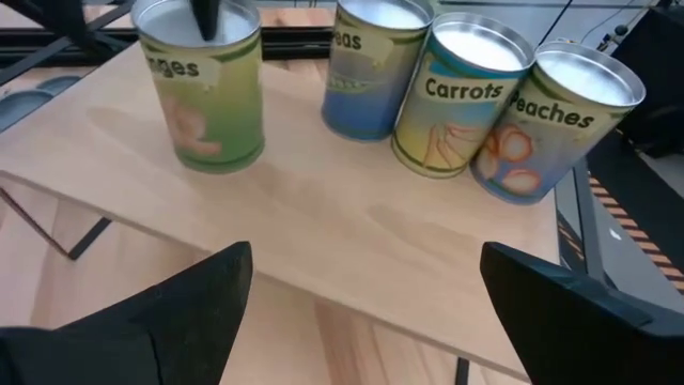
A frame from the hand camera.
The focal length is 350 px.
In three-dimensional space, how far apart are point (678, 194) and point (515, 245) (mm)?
2251 millimetres
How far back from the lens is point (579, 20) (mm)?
2958 millimetres
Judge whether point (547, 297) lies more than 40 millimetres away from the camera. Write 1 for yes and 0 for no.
1
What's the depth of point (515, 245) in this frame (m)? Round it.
0.25 metres
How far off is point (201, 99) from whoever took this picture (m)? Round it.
0.20 metres
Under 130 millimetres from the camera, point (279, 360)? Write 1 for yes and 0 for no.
0
